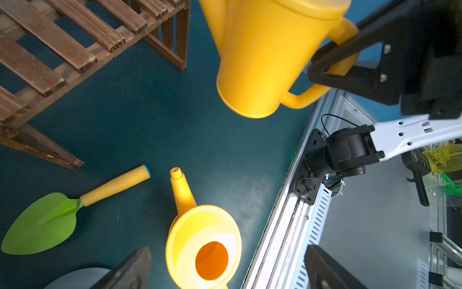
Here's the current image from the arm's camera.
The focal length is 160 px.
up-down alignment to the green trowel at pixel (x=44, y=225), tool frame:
down by 4 in
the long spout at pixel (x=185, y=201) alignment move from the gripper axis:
left by 2 in, down by 3 in
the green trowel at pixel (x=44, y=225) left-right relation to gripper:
left
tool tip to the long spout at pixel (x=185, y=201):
6 in
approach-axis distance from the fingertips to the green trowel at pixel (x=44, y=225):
4 in
